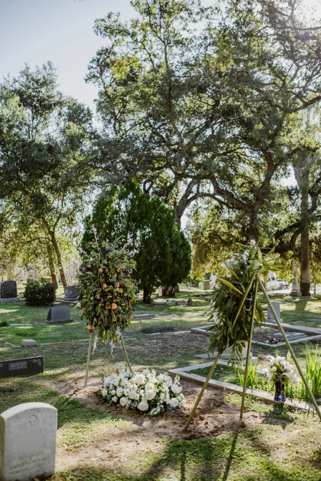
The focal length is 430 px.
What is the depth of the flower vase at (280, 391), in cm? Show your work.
Endpoints: (280, 376), (280, 402)
Actual size ≈ 32.4 cm
Apparent size = 402 - 376 = 26 px
Distance = focal length · actual size / apparent size = 430 · 32.4 / 26 = 535.8 cm
